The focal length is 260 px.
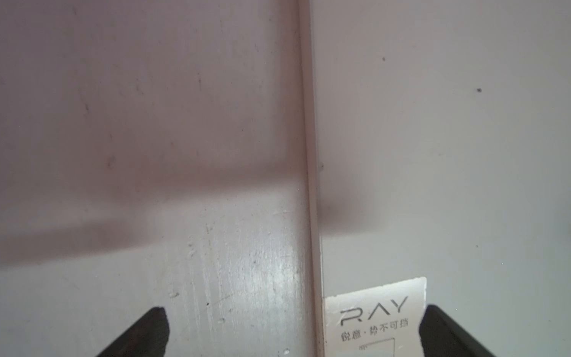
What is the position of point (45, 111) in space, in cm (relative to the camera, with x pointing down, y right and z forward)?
(-2.4, -9.1, 9.9)

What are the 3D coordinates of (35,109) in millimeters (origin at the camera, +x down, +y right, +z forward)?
(-24, -94, 98)

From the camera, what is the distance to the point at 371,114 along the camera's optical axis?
124mm

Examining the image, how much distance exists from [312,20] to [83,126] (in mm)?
103

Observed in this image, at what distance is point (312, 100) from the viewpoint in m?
0.121

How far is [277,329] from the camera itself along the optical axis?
0.146 metres

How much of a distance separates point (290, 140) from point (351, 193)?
0.041 metres

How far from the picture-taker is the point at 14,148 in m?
0.099

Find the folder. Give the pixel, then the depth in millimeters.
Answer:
(476, 152), 137 millimeters

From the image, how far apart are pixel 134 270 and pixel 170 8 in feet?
0.352

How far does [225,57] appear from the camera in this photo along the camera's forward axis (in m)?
0.110

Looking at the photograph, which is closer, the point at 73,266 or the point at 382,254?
the point at 73,266

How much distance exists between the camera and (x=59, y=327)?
0.383 feet

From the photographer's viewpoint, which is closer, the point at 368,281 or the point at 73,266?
the point at 73,266

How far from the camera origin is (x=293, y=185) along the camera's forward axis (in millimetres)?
129

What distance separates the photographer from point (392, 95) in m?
0.124
